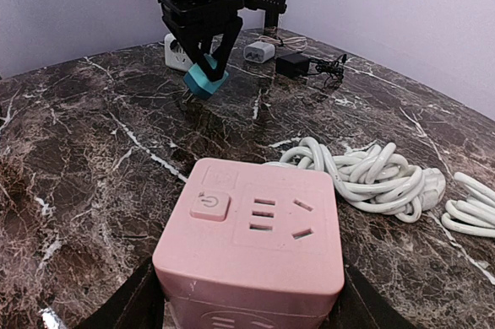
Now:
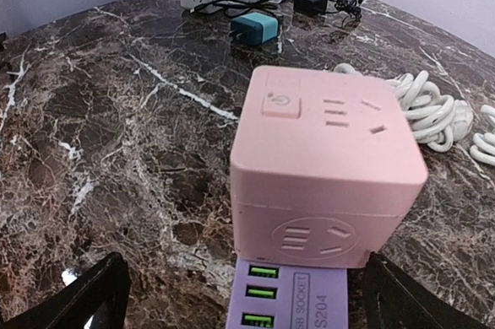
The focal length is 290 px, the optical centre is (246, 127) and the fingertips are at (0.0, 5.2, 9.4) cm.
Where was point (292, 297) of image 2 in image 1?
out of view
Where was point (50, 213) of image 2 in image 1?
[20, 265]
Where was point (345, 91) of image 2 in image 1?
[280, 189]
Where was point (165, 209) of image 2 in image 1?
[124, 274]
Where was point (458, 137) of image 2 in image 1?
[428, 206]
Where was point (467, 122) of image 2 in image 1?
[438, 191]
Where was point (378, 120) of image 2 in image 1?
[305, 222]
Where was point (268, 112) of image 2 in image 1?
[195, 214]
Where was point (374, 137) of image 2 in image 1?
[296, 242]
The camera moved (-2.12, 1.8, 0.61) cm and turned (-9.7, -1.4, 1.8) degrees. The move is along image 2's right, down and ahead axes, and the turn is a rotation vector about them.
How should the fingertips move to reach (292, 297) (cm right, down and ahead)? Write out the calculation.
Same point in image 1: out of view, so can't triangulate
Estimated depth ≈ 10.1 cm
Right of the camera ≈ 1.8 cm
Down from the camera ≈ 6.8 cm
Offset = (right, down, depth) - fingertips = (1.8, 6.8, 10.1) - (0.0, 5.2, 9.4) = (1.8, 1.6, 0.7) cm
Between the fingers? maybe
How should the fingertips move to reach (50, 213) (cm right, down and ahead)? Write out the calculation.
Same point in image 1: (20, 265)
Lens distortion: too large to triangulate
Estimated depth ≈ 15.4 cm
Right of the camera ≈ -12.8 cm
Down from the camera ≈ 5.6 cm
Offset = (right, down, depth) - fingertips = (-12.8, 5.6, 15.4) - (0.0, 5.2, 9.4) = (-12.8, 0.4, 6.0) cm
Between the fingers? no
